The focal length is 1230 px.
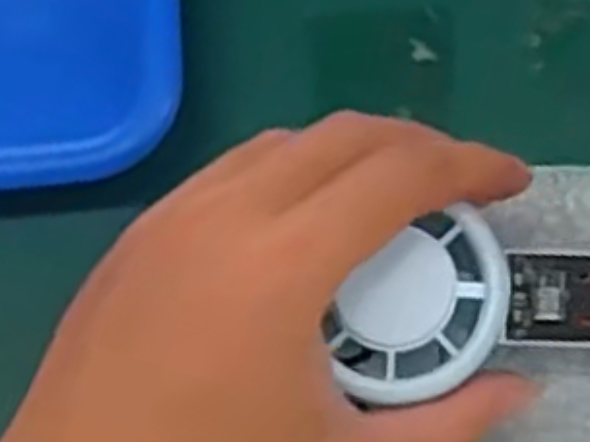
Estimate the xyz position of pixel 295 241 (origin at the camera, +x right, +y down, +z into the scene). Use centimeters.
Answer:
(0.1, 0.5, 27.8)

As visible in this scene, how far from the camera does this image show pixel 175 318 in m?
0.279

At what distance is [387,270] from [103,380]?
0.243 ft

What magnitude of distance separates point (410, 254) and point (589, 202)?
0.084 m

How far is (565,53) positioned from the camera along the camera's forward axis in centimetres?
38.6

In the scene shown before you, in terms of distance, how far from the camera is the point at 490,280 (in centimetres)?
31.0

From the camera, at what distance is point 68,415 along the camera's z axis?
0.287 metres

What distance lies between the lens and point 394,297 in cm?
31.0

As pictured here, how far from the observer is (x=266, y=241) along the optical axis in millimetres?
279

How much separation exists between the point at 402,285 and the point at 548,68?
0.372ft

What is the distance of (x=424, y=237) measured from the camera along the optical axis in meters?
0.311

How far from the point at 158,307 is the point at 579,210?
0.476ft

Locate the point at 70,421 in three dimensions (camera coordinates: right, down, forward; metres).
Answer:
(-0.049, 0.045, 0.286)

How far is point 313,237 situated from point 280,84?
0.406 ft

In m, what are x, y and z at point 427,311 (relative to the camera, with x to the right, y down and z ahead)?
(0.033, 0.023, 0.310)

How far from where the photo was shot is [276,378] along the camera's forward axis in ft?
0.908

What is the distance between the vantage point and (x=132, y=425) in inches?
10.90

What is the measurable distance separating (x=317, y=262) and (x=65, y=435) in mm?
68
